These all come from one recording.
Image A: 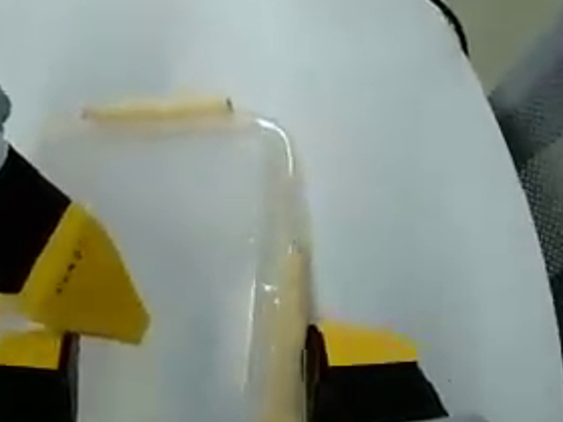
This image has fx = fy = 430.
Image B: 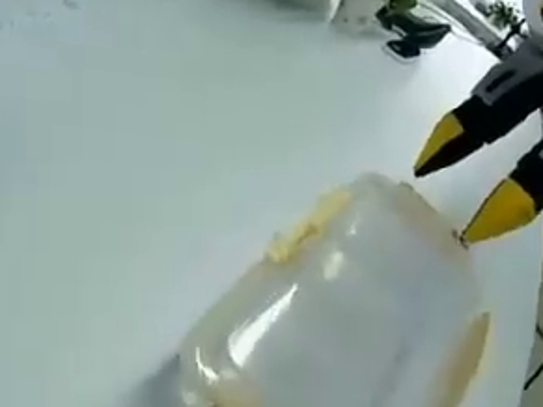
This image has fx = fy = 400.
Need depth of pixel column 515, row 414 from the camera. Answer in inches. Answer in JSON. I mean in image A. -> {"result_in": 6.5}
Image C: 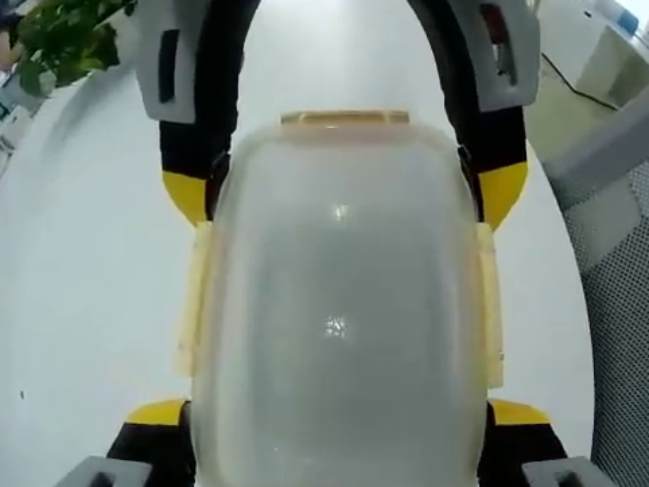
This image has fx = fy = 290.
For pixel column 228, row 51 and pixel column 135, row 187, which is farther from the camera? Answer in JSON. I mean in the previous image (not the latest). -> {"result": "pixel column 228, row 51"}
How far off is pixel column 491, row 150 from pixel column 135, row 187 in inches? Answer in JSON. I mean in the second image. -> {"result_in": 22.5}
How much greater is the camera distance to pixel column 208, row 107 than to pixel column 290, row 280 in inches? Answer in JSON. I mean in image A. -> {"result_in": 1.6}
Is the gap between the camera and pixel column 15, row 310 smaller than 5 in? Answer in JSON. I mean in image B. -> {"result": false}
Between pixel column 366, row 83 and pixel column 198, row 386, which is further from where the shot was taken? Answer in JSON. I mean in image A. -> {"result": "pixel column 366, row 83"}
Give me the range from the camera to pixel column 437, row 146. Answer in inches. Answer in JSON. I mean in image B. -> {"result_in": 9.7}
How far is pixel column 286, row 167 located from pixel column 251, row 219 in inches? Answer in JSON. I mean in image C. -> {"result_in": 1.4}
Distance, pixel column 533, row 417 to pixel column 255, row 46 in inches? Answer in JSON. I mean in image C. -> {"result_in": 17.3}
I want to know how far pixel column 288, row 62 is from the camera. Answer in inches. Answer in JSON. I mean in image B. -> {"result_in": 17.7}
